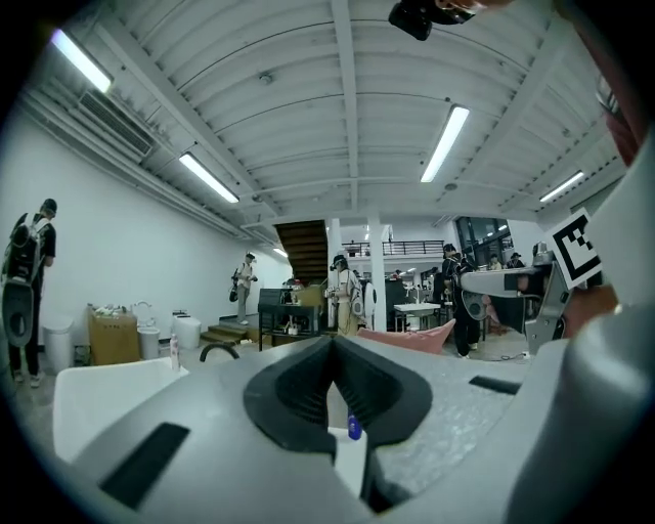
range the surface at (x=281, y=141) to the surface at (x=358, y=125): 0.98 meters.
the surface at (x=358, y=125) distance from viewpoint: 1.44 meters.
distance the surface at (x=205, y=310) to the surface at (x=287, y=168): 3.43 meters.
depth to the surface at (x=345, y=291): 1.86 meters.
